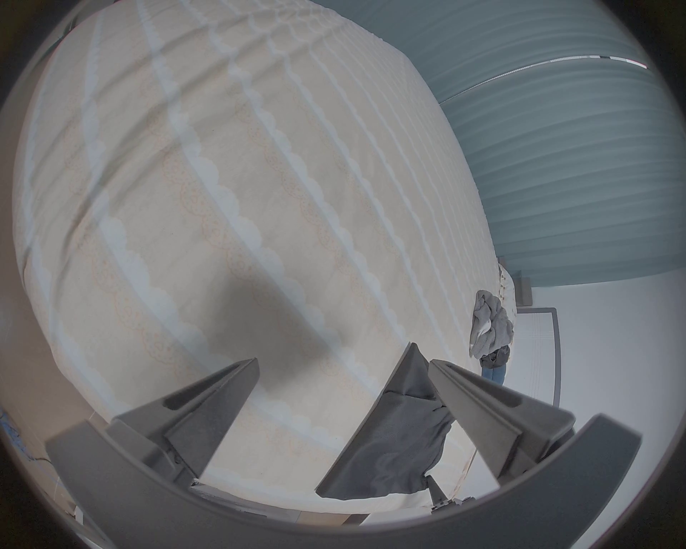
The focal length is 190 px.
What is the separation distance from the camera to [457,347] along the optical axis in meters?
0.385

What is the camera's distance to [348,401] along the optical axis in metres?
0.171

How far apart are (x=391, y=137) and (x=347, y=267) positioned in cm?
26.3

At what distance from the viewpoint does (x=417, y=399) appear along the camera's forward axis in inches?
8.30

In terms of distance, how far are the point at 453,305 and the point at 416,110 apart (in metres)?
0.547

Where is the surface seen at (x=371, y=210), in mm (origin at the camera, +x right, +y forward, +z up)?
(36, 217, 78)

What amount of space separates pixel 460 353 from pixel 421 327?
0.786 feet

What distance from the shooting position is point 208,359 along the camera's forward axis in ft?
0.330

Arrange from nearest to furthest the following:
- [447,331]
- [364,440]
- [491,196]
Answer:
1. [364,440]
2. [447,331]
3. [491,196]

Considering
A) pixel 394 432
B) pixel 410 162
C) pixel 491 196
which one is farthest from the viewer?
pixel 491 196

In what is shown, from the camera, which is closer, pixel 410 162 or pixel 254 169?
pixel 254 169

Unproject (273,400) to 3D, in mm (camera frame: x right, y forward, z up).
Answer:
(-54, 124, -100)

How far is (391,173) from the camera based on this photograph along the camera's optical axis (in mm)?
256

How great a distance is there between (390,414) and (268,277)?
211mm

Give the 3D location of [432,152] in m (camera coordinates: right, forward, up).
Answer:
(0.246, 0.412, 0.329)

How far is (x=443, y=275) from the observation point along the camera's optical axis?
1.121ft

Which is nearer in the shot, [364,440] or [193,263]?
[193,263]

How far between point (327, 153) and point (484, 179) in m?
1.501

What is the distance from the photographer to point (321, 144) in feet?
0.580

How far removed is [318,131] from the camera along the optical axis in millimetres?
175

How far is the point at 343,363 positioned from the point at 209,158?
8.38 inches

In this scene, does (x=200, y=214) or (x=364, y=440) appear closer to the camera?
(x=200, y=214)

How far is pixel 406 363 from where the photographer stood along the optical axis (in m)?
0.223
